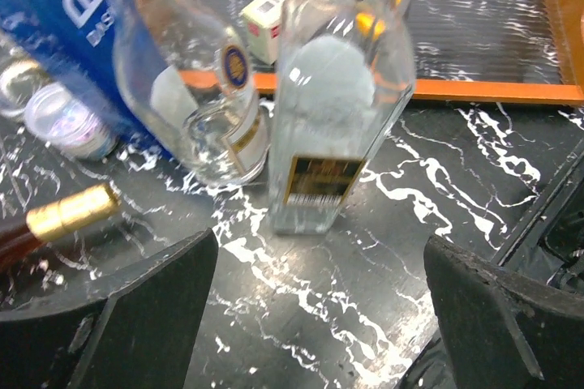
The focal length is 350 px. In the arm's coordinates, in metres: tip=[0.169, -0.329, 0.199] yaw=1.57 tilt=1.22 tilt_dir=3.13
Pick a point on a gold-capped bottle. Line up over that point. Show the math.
Gold-capped bottle: pixel (15, 235)
Where the gripper would land: (312, 283)
Error right in the image ≈ -0.239 m
Error up in the image ≈ 0.031 m
Image right, in the arm's axes = (cos(yaw), sin(yaw)) = (cos(1.57), sin(1.57)) = (0.001, 1.000)
Image up, in the arm's axes = (-sin(yaw), cos(yaw)) = (-1.000, 0.001)
Move = error right × image right + error up × image up = -0.239 × (0.001, 1.000) + 0.031 × (-1.000, 0.001) = (-0.031, -0.239) m
New position = tip + move = (0.169, -0.329) + (-0.031, -0.239) = (0.138, -0.568) m
Distance to move = √((-0.031)² + (-0.239)²) = 0.241 m
Lined up to begin with (within 0.02 m)? 0.241 ≥ 0.02, so no
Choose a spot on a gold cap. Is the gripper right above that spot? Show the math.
Gold cap: pixel (62, 216)
Where the gripper would land: (312, 283)
Error right in the image ≈ -0.205 m
Error up in the image ≈ 0.046 m
Image right, in the arm's axes = (cos(yaw), sin(yaw)) = (cos(1.57), sin(1.57)) = (0.001, 1.000)
Image up, in the arm's axes = (-sin(yaw), cos(yaw)) = (-1.000, 0.001)
Move = error right × image right + error up × image up = -0.205 × (0.001, 1.000) + 0.046 × (-1.000, 0.001) = (-0.046, -0.205) m
New position = tip + move = (0.169, -0.329) + (-0.046, -0.205) = (0.123, -0.534) m
Distance to move = √((-0.046)² + (-0.205)²) = 0.210 m
Lined up (within 0.02 m)? 0.210 ≥ 0.02, so no
